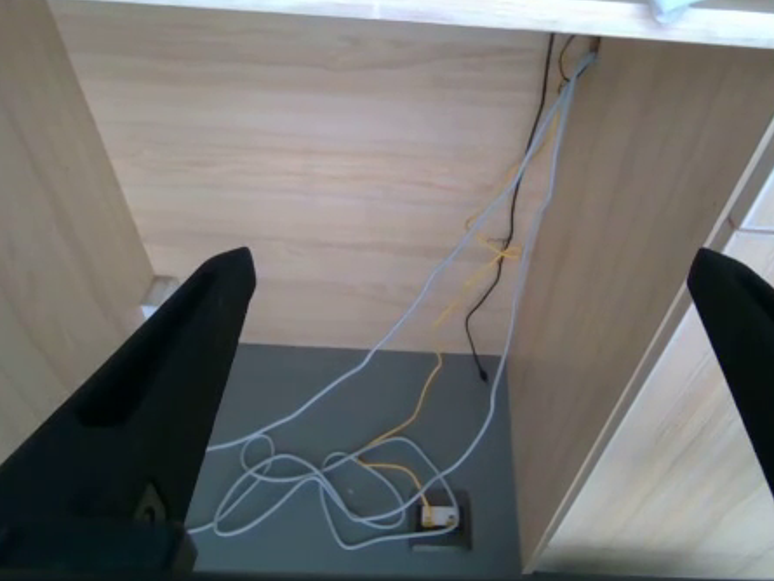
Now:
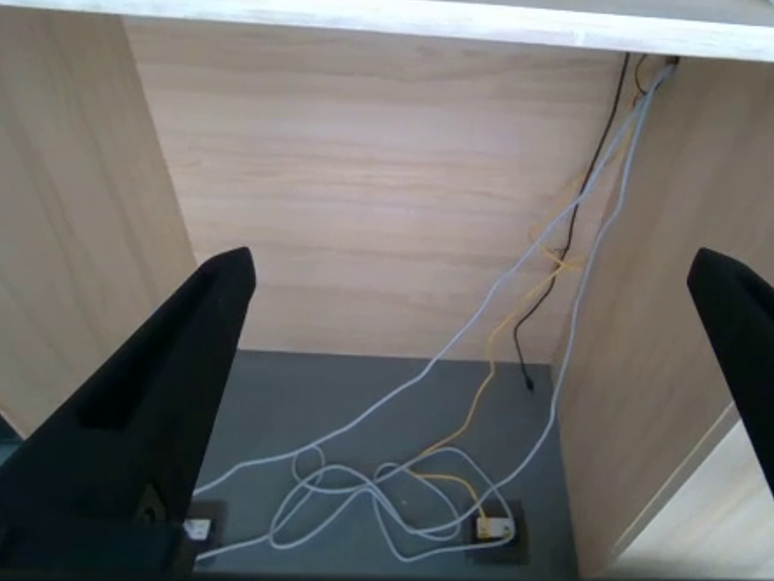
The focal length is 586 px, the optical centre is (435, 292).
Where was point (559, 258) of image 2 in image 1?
[500, 248]
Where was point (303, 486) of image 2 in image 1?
[250, 475]
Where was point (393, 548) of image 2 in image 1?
[337, 536]
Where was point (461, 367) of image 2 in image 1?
[407, 358]
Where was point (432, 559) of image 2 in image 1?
[375, 547]
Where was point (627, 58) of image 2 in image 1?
[550, 45]
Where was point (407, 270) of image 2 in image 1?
[355, 261]
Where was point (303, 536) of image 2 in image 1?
[247, 524]
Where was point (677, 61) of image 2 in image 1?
[597, 48]
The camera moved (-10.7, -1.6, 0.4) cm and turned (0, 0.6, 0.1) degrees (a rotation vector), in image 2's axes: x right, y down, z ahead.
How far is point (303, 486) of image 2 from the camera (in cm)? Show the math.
Same point in image 1: (250, 475)
Lens distortion: small
Corrected for the turn = (250, 475) rotated by (0, -0.6, -0.1) degrees = (244, 476)
Shift in x = 244 - 303 = -59 px
Pixels from centre = 244 - 435 = -191 px
Depth = (focal length * move right - pixels from centre * move ahead) / shift = (586 * (-10.7) - (-191) * 0.4) / (-59) = (-6270.2 - (-76.4)) / (-59) = -6193.8 / (-59) = 105.0 cm
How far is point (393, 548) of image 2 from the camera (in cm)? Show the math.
Same point in image 1: (337, 536)
Lens distortion: small
Corrected for the turn = (337, 536) rotated by (0, -0.6, -0.1) degrees = (331, 537)
Shift in x = 331 - 393 = -62 px
Pixels from centre = 331 - 435 = -104 px
Depth = (focal length * move right - pixels from centre * move ahead) / shift = (586 * (-10.7) - (-104) * 0.4) / (-62) = (-6270.2 - (-41.6)) / (-62) = -6228.6 / (-62) = 100.5 cm
